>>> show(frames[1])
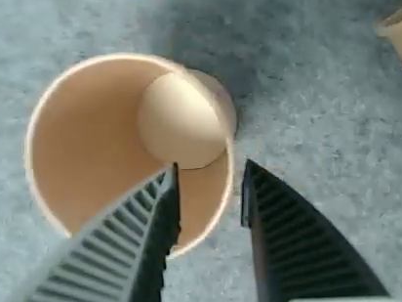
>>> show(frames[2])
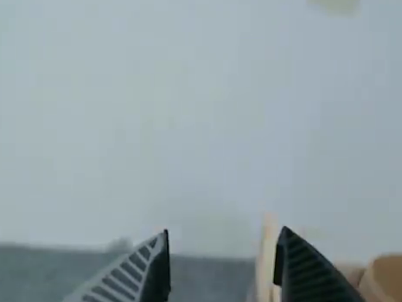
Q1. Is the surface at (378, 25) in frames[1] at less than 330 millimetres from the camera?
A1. yes

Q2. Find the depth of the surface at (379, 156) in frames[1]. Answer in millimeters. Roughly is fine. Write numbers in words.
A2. two hundred five millimetres

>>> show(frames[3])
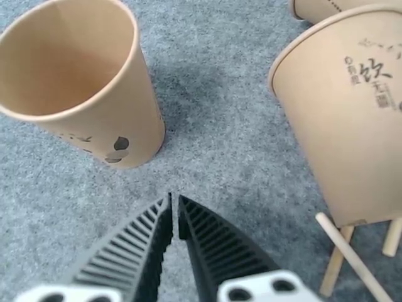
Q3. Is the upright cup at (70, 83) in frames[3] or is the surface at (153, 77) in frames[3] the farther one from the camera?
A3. the surface at (153, 77) in frames[3]

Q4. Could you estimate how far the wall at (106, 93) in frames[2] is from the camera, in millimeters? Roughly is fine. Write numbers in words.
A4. four hundred sixteen millimetres

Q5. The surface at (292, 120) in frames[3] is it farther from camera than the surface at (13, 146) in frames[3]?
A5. no

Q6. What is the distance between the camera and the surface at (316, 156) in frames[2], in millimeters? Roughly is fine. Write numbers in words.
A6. four hundred seventy-one millimetres

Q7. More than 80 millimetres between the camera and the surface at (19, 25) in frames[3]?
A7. yes

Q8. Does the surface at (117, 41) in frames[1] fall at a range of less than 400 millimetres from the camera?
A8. yes

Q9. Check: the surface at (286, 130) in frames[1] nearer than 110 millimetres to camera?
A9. no

